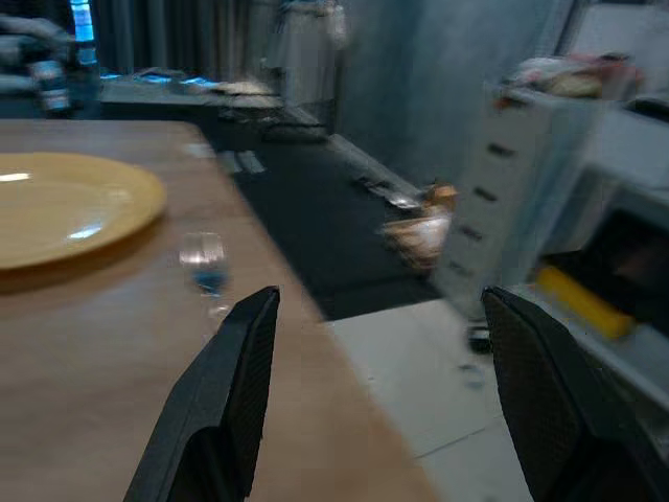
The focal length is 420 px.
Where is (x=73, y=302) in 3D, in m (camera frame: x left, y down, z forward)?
(0.145, 0.031, 0.236)

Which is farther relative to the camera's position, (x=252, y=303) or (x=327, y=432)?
(x=327, y=432)

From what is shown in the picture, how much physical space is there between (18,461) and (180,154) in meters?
0.36

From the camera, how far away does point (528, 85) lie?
1.15 meters

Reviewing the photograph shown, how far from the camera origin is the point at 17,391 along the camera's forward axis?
0.602 feet

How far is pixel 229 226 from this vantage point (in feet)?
1.10

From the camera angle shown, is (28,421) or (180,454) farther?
(28,421)

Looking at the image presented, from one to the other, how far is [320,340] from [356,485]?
0.276 ft

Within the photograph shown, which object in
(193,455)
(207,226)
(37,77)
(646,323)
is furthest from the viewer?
(37,77)

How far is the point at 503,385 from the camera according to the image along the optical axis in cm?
9.3

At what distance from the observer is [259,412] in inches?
3.23

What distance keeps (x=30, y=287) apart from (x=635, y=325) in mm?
1213

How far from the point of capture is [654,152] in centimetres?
93.2

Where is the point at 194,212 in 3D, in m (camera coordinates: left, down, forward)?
(0.114, -0.027, 0.347)

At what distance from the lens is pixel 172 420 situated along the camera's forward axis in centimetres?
7.6

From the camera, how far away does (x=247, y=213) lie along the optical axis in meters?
0.36

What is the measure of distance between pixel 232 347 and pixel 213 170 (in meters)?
0.38

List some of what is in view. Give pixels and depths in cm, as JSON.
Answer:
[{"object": "fork", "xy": [204, 266], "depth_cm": 28.3}]
